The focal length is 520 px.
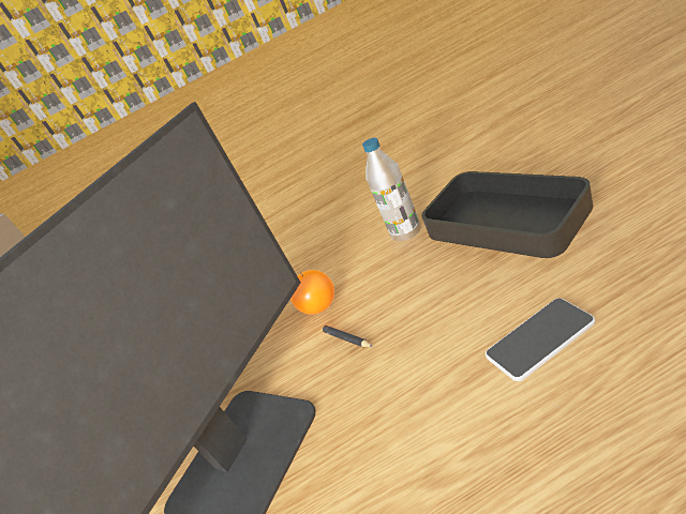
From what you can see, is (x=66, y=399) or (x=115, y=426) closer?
(x=66, y=399)

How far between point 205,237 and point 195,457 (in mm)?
348

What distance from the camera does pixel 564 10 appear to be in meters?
1.696

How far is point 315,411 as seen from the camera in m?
0.789

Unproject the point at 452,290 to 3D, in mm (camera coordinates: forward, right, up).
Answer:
(881, 185, -57)

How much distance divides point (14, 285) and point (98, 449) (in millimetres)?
204

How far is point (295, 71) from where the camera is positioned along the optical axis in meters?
2.441

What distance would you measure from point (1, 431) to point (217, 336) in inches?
11.03

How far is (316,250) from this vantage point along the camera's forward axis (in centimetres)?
115.0

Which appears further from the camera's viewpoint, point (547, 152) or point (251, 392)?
point (547, 152)

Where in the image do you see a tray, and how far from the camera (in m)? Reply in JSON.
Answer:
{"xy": [510, 210], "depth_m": 0.985}

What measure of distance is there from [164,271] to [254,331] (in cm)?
18.7

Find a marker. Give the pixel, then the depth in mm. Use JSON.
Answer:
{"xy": [346, 336], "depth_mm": 876}

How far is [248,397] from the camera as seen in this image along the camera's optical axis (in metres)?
0.859

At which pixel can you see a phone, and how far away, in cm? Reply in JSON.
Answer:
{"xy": [539, 338], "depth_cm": 72.6}

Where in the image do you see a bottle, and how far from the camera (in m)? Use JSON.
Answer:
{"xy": [390, 193], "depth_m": 0.985}

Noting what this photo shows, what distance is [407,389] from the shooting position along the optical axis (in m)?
0.758

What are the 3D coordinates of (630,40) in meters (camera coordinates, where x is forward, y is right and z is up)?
(1.345, 0.740, 0.558)

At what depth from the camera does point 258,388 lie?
881 millimetres

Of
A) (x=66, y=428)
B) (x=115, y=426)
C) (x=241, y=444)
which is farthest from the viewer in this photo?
(x=241, y=444)

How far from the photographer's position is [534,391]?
67.7cm
